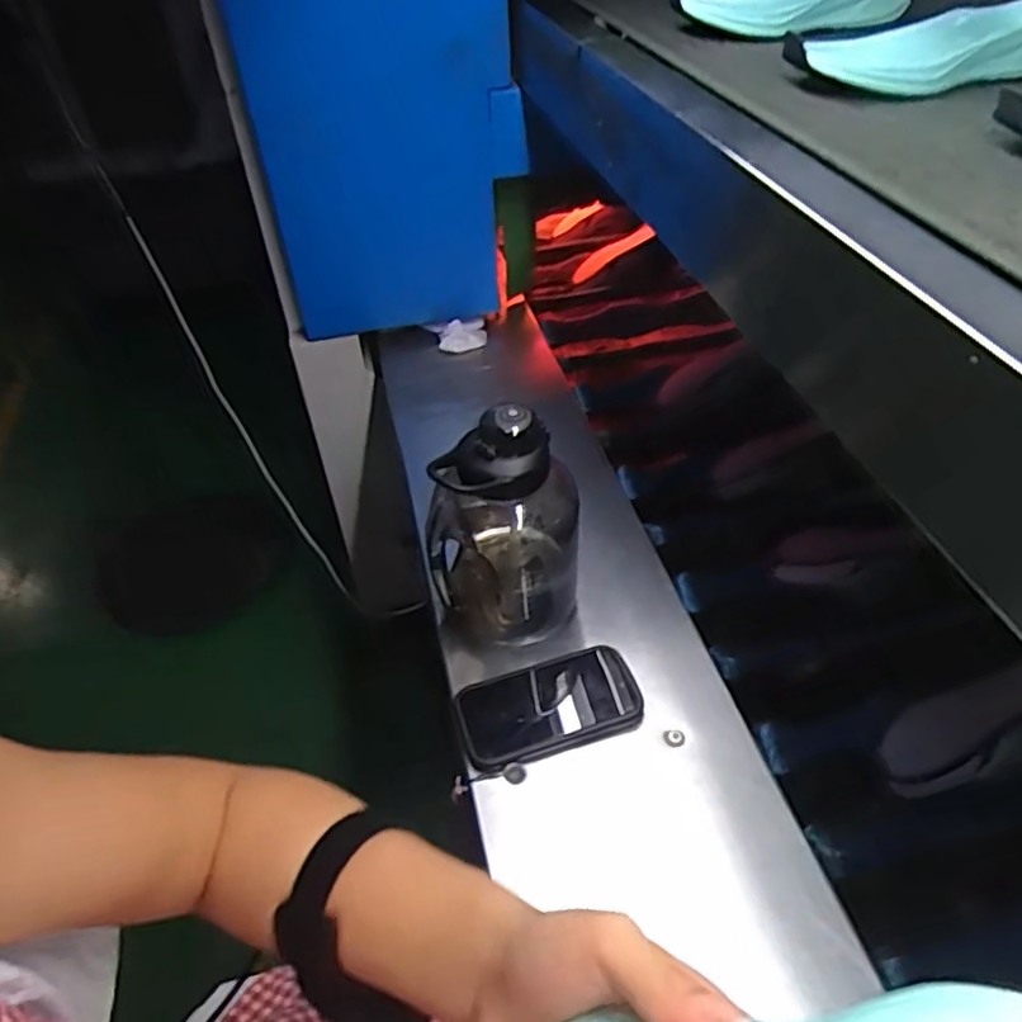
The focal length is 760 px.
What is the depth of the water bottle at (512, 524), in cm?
68.0
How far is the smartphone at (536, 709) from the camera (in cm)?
65.7
